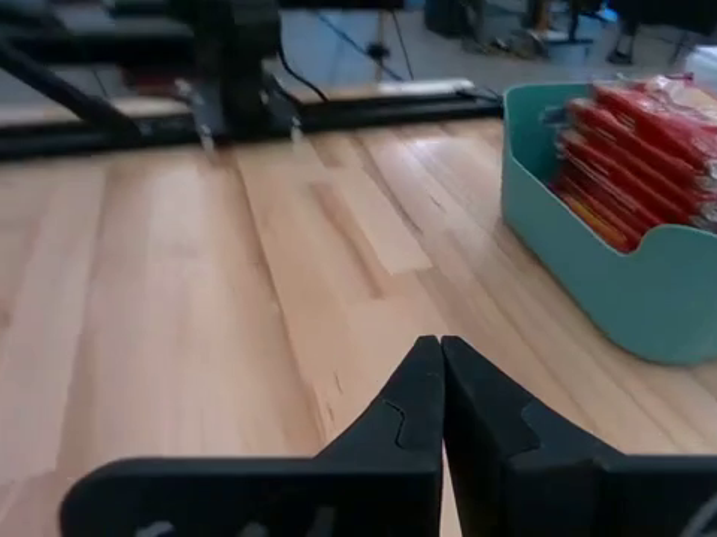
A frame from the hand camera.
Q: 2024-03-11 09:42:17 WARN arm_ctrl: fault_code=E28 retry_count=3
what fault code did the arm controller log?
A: The arm controller logged fault code E28.
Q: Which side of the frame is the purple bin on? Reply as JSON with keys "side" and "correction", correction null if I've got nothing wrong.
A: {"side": "right", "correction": "the bin is teal, not purple"}
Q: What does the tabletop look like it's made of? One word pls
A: Wood
Q: What's the depth to point (429, 252) (centimeters)?
A: It's roughly 43.3 cm from the lens.
Q: The basket near (671, 299) is how far from the camera (centimeters)?
A: About 28.6 cm from the camera.
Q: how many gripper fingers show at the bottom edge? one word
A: Two
